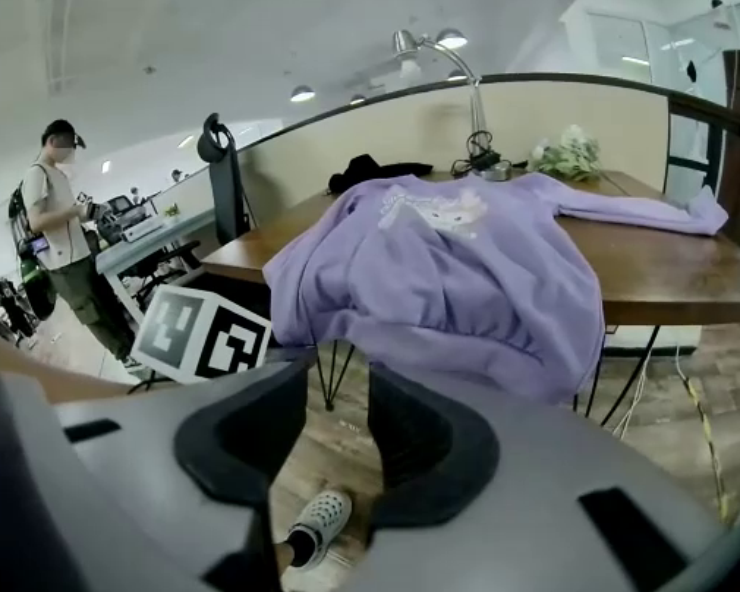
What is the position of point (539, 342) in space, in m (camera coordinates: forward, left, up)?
(0.163, -0.139, -0.042)

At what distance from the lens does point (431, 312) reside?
0.198m

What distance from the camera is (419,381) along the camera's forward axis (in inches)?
3.62

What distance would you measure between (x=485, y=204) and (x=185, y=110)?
190.61 inches

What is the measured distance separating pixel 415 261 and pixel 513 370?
13.6cm

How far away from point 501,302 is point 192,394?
0.209 m

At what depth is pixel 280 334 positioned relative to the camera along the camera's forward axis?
25.8 centimetres

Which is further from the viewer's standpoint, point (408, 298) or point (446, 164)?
point (446, 164)

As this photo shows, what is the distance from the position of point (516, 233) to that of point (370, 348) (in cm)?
19.6

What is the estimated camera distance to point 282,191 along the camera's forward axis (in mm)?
906

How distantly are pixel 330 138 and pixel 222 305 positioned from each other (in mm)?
798

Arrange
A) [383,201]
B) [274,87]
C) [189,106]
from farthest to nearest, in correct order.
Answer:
[274,87]
[189,106]
[383,201]

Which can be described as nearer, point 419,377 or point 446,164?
point 419,377

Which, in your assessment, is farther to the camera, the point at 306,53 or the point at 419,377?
the point at 306,53

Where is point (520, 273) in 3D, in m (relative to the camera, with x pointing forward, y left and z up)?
(0.181, -0.135, 0.016)

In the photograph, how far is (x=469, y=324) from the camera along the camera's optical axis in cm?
19.5

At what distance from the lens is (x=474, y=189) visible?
1.163 ft

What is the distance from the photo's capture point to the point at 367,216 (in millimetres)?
318

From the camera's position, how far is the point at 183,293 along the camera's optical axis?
0.428 feet

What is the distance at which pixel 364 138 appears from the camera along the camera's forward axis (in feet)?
2.101

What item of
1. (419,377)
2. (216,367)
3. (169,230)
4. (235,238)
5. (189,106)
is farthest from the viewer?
(189,106)

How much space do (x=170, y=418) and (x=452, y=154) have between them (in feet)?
2.562

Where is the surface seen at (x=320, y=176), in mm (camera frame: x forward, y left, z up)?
(791, 196, 482)
